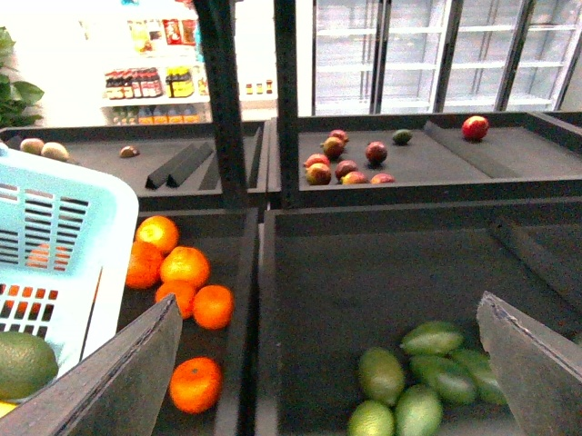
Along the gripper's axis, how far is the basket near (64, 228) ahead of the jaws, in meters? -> around 0.26 meters
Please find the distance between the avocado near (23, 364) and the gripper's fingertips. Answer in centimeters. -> around 37 centimeters
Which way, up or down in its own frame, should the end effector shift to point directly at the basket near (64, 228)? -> down
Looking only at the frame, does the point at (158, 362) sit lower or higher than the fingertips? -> lower
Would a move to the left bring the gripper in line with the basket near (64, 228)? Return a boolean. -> true
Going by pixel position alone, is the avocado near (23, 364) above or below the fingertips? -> below
